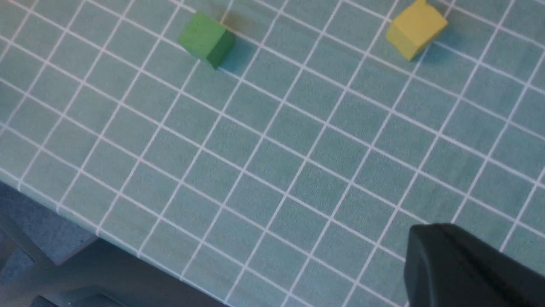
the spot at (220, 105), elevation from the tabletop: 0 cm
